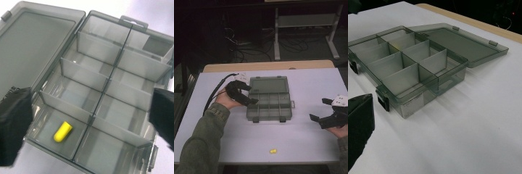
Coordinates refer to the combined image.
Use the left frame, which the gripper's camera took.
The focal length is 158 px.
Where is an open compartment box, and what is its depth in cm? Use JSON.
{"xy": [112, 90], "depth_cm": 20.0}
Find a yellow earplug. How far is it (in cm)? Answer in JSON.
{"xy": [63, 130], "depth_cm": 18.2}
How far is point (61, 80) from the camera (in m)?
0.224
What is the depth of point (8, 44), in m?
0.249
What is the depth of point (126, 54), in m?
0.206
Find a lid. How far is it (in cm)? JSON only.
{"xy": [11, 57], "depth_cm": 23.9}
